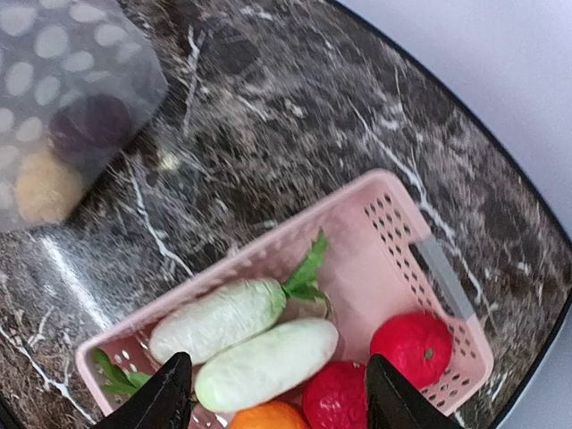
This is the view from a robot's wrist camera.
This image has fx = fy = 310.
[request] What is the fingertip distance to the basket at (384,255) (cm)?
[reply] 22.5 cm.
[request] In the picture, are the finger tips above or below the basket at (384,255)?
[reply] Below.
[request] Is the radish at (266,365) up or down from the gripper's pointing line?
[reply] Down.
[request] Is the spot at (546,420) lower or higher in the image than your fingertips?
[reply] Lower.
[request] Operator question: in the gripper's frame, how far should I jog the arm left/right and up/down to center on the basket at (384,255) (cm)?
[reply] 10.5 cm right, 7.4 cm down.
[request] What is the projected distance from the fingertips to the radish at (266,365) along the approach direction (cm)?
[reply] 8.8 cm.
